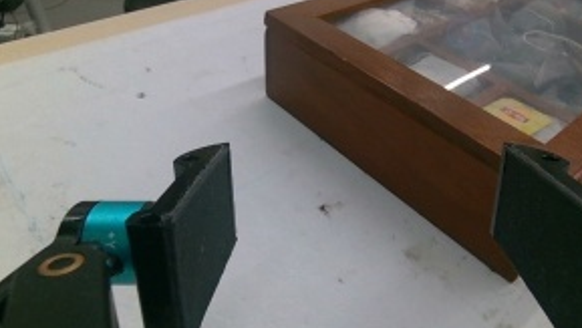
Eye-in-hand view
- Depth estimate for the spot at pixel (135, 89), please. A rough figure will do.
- Roughly 308 mm.
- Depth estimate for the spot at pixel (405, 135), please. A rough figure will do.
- Roughly 211 mm.
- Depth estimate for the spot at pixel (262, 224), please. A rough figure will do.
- Roughly 221 mm.
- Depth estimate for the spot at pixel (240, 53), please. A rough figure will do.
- Roughly 350 mm.
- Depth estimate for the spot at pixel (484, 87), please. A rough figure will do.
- Roughly 229 mm.
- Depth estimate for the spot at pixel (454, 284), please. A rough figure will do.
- Roughly 196 mm.
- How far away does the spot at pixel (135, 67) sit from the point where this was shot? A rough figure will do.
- 330 mm, roughly.
